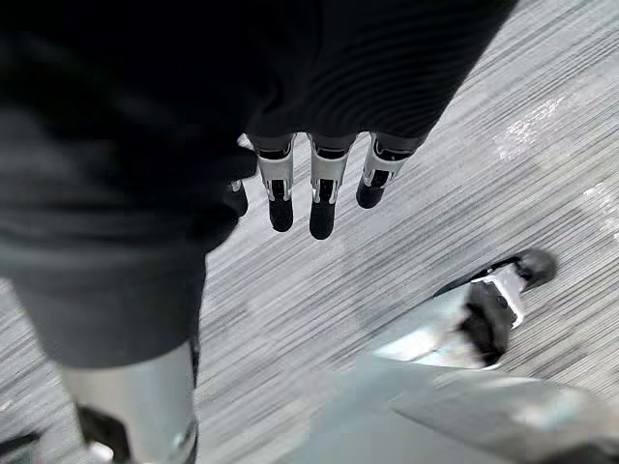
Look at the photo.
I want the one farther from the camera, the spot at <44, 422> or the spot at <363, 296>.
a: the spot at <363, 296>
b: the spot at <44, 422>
b
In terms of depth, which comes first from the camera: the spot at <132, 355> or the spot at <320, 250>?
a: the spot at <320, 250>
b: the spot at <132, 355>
b
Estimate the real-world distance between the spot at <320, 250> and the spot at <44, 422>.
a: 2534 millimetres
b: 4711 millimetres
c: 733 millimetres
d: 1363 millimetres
c
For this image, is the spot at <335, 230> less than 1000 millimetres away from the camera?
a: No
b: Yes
b
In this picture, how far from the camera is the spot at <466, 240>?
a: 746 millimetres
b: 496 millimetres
b
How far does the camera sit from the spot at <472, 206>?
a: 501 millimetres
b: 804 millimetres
a
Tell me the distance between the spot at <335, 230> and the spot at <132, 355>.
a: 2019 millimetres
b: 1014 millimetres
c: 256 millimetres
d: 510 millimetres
d
